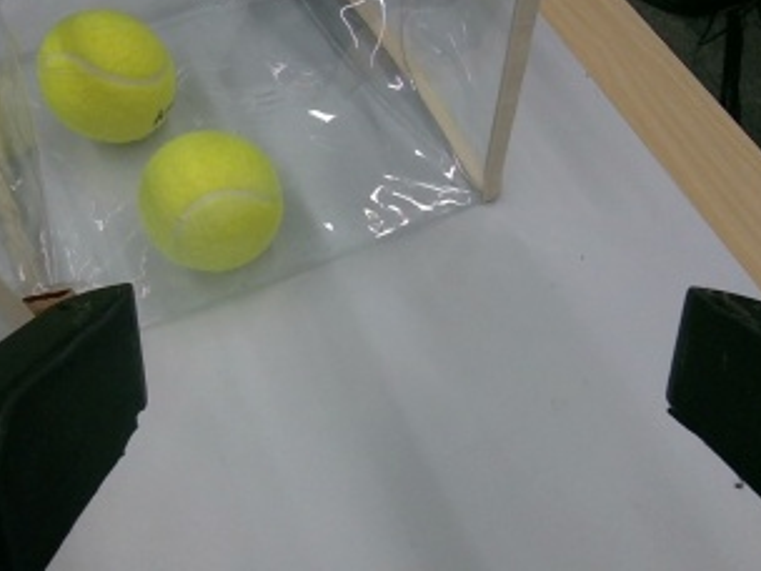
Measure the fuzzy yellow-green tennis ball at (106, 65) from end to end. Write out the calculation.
Real size ≈ 6.4 cm
Endpoints: (106, 11), (106, 141)
Size in the image = 141 - 11 = 130 px
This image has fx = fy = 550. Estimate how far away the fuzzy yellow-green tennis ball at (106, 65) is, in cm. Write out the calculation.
Depth = focal length × real size / size in the image = 550 × 6.4 / 130 = 27.1 cm
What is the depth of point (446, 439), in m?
0.26
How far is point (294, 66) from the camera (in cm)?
34.6
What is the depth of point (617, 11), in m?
0.43
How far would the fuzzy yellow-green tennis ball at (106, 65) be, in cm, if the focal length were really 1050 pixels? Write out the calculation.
Depth = focal length × real size / size in the image = 1050 × 6.4 / 130 = 51.7 cm
